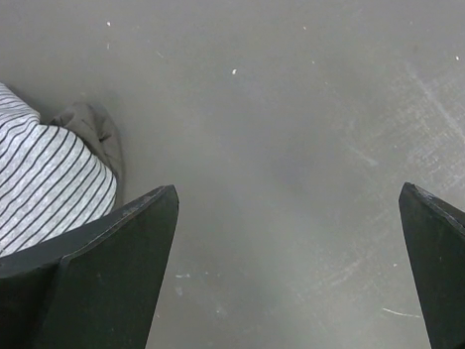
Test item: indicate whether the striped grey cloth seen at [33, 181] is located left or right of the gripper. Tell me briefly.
Left, no doubt.

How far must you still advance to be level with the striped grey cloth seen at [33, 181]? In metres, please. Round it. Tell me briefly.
0.05 metres ahead.

